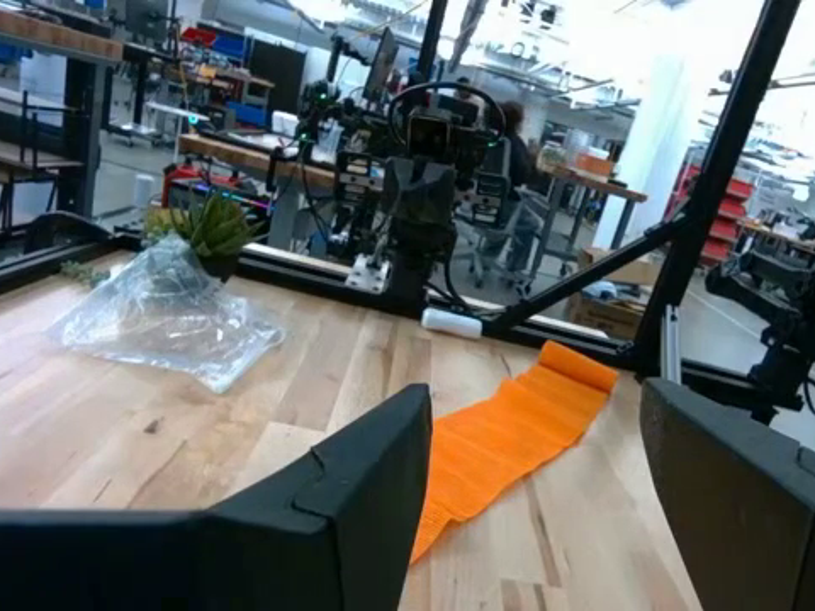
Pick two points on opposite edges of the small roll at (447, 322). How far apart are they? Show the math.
Real size ≈ 8.2 cm
Edge pixels: (423, 317), (481, 329)
Size in pixels = √((481 − 423)² + (329 − 317)²) = 59 px
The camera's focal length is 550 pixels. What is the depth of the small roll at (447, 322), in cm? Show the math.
Depth = focal length × real size / size in pixels = 550 × 8.2 / 59 = 76.4 cm
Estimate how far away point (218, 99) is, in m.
3.980
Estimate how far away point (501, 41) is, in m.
4.868
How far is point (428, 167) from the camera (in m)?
0.556
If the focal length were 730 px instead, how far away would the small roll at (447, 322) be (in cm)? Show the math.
Depth = focal length × real size / size in pixels = 730 × 8.2 / 59 = 101.5 cm
